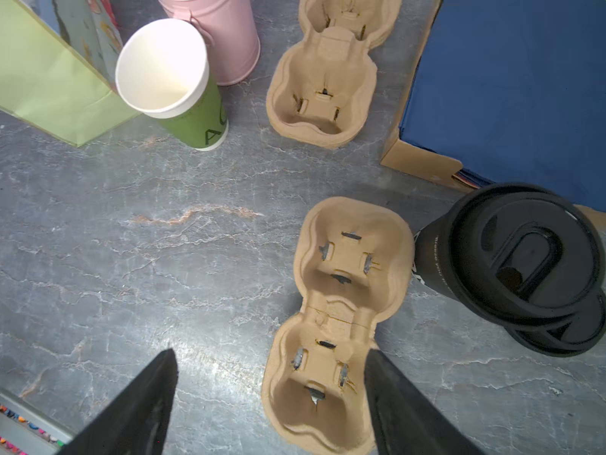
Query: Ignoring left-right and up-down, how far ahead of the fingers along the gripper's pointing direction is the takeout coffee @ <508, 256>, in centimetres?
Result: 6.7
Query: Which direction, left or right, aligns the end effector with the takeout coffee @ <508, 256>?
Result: right
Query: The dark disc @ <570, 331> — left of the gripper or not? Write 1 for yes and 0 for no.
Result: 0
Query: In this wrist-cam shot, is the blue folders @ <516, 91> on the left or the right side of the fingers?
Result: right
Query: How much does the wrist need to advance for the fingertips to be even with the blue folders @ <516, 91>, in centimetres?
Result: 20.4
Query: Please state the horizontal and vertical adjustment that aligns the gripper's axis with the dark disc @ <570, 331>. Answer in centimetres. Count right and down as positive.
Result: [27.3, 10.0]
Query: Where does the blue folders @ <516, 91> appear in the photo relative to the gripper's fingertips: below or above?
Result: above
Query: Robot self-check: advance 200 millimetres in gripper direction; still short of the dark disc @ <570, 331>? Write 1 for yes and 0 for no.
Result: 0
